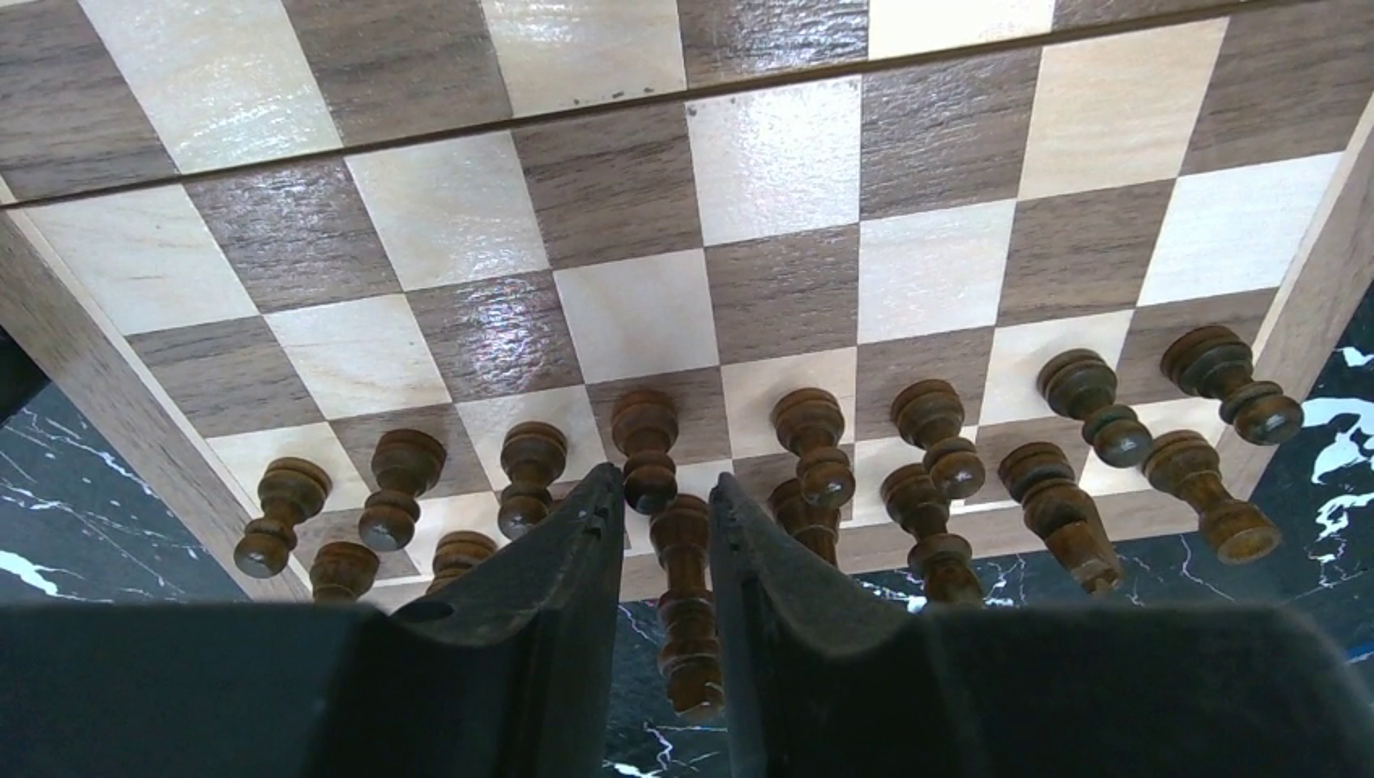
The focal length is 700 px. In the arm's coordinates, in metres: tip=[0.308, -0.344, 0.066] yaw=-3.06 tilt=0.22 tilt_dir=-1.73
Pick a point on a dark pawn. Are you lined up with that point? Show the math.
Dark pawn: at (1209, 357)
Spot straight below the gripper: (663, 479)
Offset right in the picture ≈ 0.120 m
Offset up in the picture ≈ 0.020 m
Picture right, in the arm's axes = (cos(yaw), sin(yaw)) = (cos(-3.06), sin(-3.06)) = (-0.997, -0.082)
Picture up, in the arm's axes = (-sin(yaw), cos(yaw)) = (0.082, -0.997)
Move = offset right × picture right + offset up × picture up = 0.120 × (-0.997, -0.082) + 0.020 × (0.082, -0.997) = (-0.118, -0.030) m
Target = tip + move = (0.308, -0.344) + (-0.118, -0.030) = (0.190, -0.374) m
Length of the move = √((-0.118)² + (-0.030)²) = 0.122 m
Lined up (within 0.02 m)? 0.122 ≥ 0.02, so no
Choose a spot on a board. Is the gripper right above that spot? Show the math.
Board: at (942, 214)
Spot straight below the gripper: (663, 479)
Offset right in the picture ≈ 0.055 m
Offset up in the picture ≈ 0.051 m
Picture right, in the arm's axes = (cos(yaw), sin(yaw)) = (cos(-3.06), sin(-3.06)) = (-0.997, -0.082)
Picture up, in the arm's axes = (-sin(yaw), cos(yaw)) = (0.082, -0.997)
Move = offset right × picture right + offset up × picture up = 0.055 × (-0.997, -0.082) + 0.051 × (0.082, -0.997) = (-0.051, -0.055) m
Target = tip + move = (0.308, -0.344) + (-0.051, -0.055) = (0.257, -0.399) m
Length of the move = √((-0.051)² + (-0.055)²) = 0.075 m
Lined up (within 0.02 m)? 0.075 ≥ 0.02, so no
